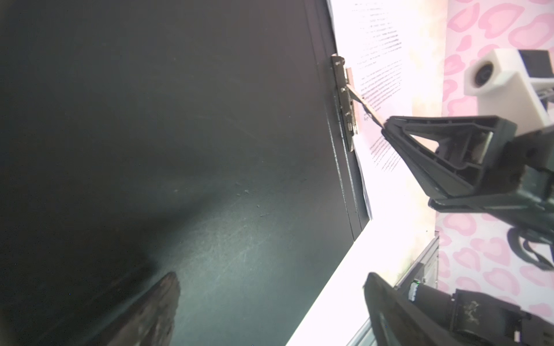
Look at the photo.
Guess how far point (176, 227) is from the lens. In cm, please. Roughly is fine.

Estimated at 11 cm.

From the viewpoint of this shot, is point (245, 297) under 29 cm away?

yes

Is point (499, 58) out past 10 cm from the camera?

yes

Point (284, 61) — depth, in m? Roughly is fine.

0.16 m.

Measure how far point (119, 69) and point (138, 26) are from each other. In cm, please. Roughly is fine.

Best guess: 2 cm.

